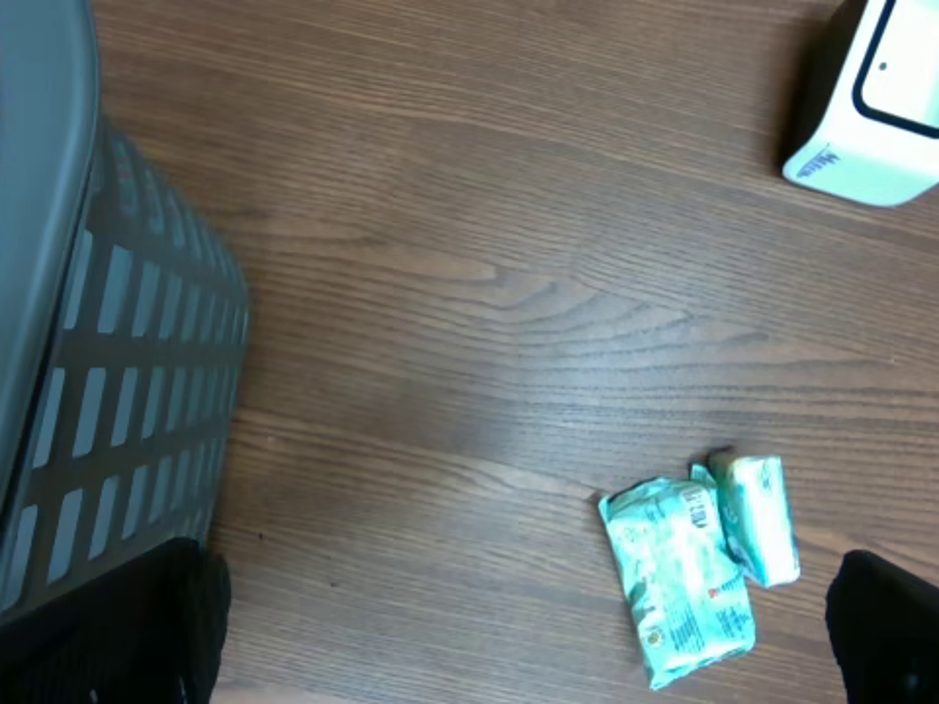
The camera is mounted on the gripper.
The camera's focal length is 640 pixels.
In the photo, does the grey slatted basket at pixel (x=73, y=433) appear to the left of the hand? yes
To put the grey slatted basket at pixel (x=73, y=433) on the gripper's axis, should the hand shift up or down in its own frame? down
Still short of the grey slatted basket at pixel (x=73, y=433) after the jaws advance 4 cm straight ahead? yes
